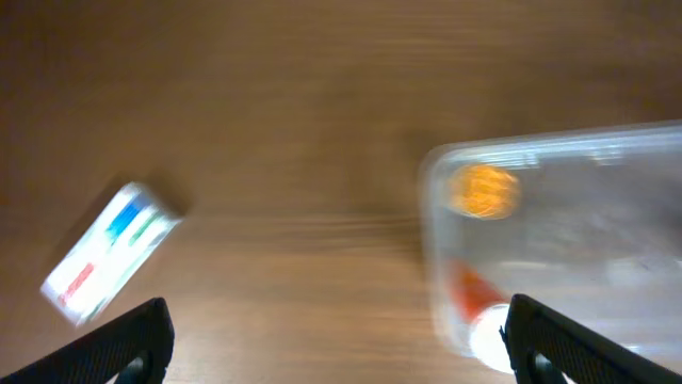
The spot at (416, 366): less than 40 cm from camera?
Yep.
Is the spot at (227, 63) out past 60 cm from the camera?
Nope.
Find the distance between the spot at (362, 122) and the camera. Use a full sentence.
The estimated depth of the spot at (362, 122) from the camera is 31.6 cm.
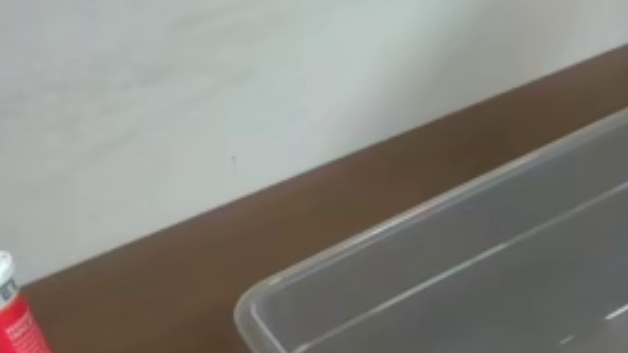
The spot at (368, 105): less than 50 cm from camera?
Nope.
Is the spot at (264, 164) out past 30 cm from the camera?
Yep.
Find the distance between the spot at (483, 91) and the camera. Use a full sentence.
The estimated depth of the spot at (483, 91) from the camera is 69.0 cm.
